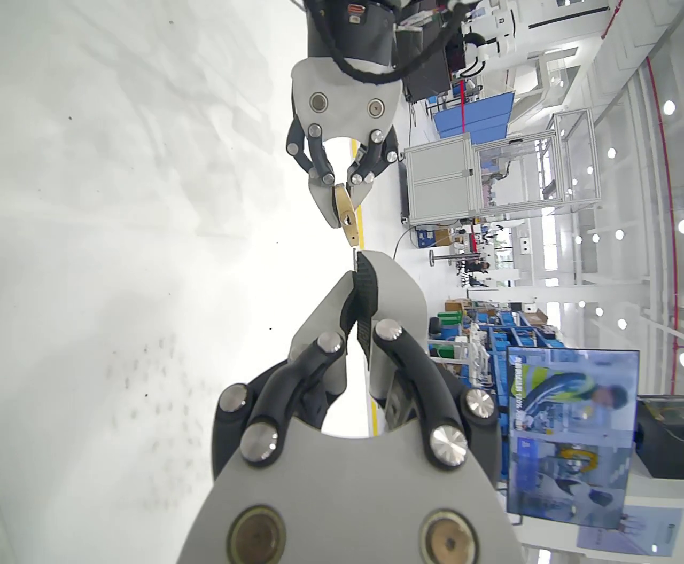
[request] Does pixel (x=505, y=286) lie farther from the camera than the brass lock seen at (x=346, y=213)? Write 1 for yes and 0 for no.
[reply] 1
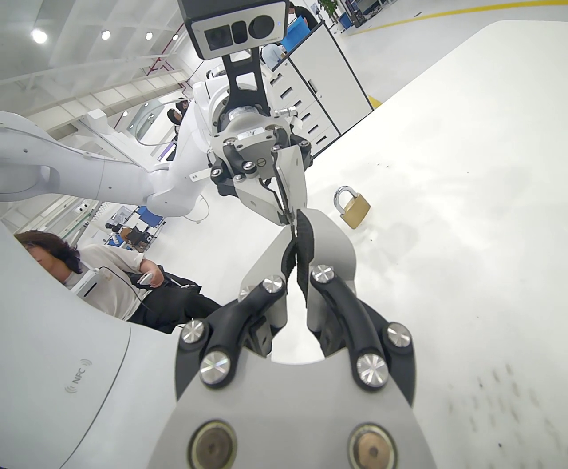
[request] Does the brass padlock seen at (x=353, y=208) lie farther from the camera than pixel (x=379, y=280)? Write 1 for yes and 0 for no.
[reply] 1
